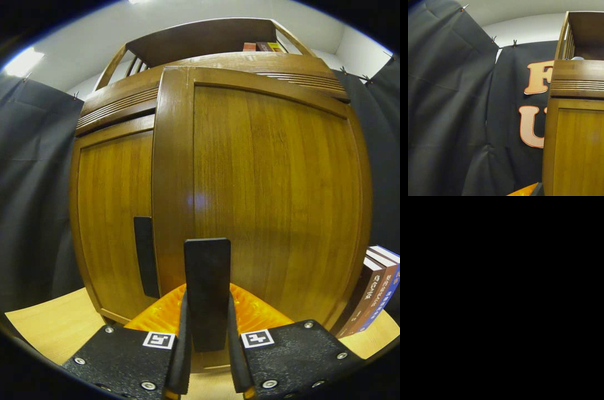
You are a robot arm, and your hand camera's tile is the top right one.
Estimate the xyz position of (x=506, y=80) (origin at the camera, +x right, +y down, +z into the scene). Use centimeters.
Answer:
(-0.1, -16.4, 120.4)

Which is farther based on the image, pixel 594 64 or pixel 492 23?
pixel 492 23

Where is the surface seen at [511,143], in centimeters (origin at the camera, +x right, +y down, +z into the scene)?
(2.3, 38.1, 104.7)

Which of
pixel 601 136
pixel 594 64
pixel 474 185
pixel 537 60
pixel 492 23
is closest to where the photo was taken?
pixel 601 136

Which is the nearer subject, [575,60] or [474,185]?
[575,60]

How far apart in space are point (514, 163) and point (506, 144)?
17.7cm

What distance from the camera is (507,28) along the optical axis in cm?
196.4

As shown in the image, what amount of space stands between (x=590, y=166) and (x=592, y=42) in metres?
0.87

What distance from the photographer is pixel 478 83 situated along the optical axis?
3.614 feet

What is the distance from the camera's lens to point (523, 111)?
1.03 metres

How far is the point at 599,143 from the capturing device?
31.1 centimetres

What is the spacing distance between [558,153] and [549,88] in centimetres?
65.9

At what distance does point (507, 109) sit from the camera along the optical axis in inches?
44.09

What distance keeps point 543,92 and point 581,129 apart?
0.64m

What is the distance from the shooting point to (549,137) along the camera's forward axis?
1.287 feet

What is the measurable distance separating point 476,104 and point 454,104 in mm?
204

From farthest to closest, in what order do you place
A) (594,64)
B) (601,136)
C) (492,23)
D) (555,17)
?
(492,23), (555,17), (594,64), (601,136)

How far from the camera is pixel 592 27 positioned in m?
0.65

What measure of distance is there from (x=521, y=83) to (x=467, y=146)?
656mm

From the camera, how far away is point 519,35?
160.5cm

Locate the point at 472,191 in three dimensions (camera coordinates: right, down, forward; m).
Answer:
(-0.325, 0.669, 0.794)

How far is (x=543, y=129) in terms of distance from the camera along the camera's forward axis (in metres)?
0.88
